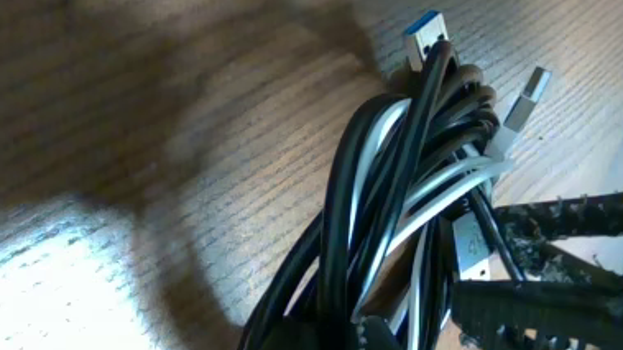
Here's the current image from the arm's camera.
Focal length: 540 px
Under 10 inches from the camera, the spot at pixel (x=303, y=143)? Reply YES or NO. YES
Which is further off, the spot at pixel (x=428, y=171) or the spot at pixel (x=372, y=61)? the spot at pixel (x=372, y=61)
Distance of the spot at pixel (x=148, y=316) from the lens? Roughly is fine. ~5 inches
